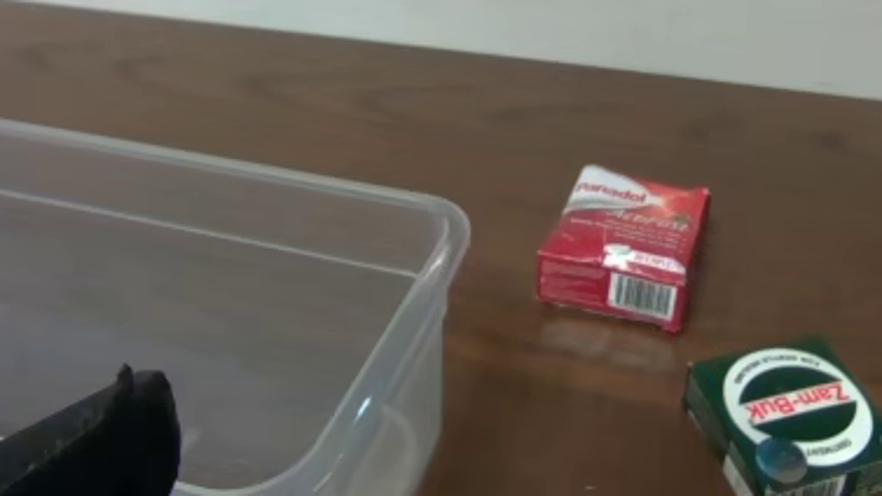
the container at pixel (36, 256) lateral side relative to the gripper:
Left
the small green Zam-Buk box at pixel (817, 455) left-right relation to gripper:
Right
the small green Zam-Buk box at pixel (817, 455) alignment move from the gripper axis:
Right 9.4 centimetres; down 13.6 centimetres
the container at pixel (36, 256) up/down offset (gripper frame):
Down 10.2 centimetres
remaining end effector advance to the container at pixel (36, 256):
20.6 centimetres
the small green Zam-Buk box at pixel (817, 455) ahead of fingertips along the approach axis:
13.0 centimetres
